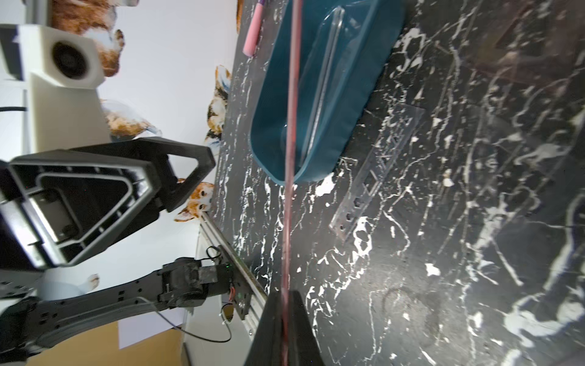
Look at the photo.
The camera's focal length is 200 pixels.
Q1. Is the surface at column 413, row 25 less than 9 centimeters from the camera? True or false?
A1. False

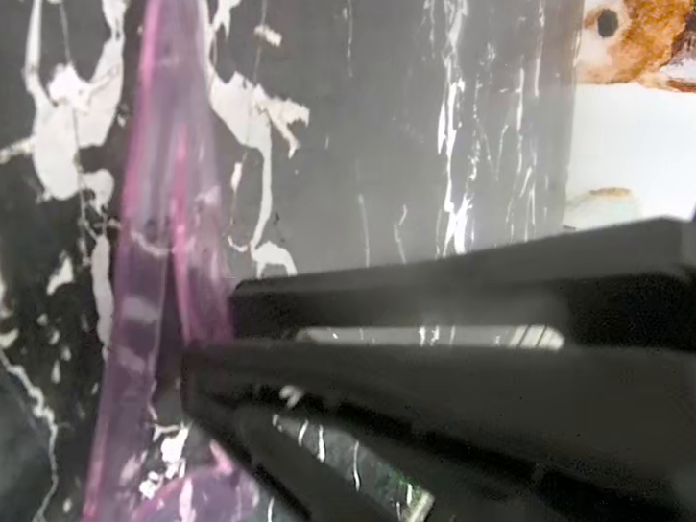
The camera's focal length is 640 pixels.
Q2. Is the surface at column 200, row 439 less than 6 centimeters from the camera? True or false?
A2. False

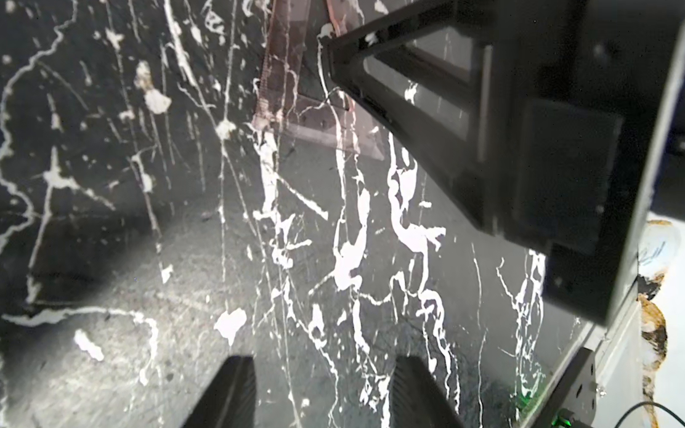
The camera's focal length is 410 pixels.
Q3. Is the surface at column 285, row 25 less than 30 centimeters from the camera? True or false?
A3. True

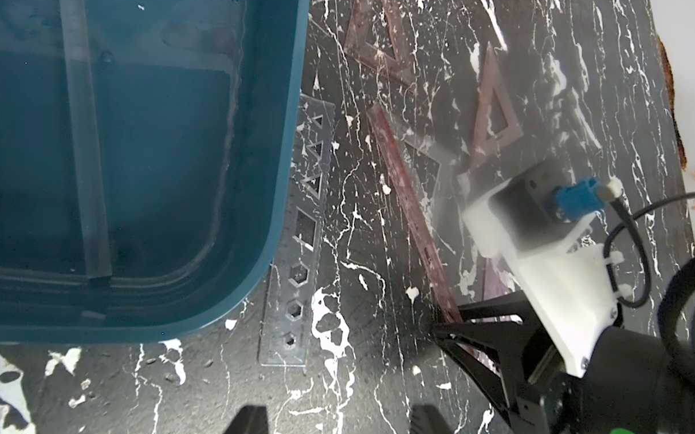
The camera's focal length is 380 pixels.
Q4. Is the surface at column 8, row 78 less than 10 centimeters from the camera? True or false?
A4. False

